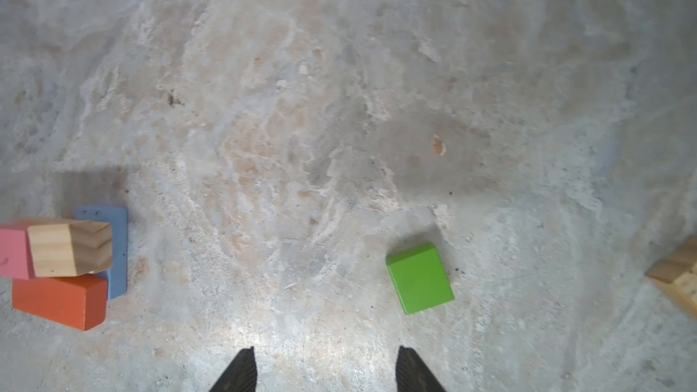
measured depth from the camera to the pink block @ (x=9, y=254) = 16.7cm.
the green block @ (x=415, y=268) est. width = 2.9cm.
